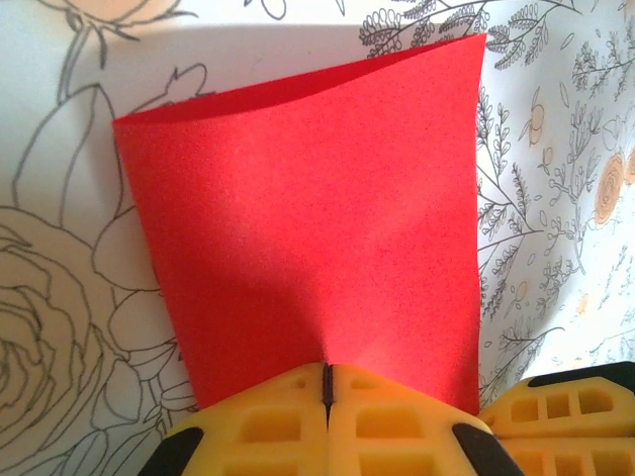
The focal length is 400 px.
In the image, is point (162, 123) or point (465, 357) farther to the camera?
point (465, 357)

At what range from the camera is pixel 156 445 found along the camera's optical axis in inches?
2.78

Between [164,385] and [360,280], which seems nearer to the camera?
[164,385]

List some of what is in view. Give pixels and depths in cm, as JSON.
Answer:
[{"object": "red paper", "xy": [305, 217], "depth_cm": 7.4}]

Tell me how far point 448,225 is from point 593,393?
90mm

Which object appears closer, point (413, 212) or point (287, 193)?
point (287, 193)

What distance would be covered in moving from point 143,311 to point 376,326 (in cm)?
5.6

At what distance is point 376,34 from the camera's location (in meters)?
0.082

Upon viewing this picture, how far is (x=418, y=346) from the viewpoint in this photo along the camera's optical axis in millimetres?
112

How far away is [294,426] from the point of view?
0.228ft

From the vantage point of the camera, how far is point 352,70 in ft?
0.251

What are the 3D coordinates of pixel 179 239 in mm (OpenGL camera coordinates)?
(-21, 0, -61)

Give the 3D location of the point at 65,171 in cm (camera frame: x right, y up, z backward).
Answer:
(-3.4, 0.9, -5.3)

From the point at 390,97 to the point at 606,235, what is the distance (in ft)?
0.691

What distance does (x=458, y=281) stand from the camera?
11.8 centimetres

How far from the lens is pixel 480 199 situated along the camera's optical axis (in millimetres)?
124

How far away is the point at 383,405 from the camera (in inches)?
2.72
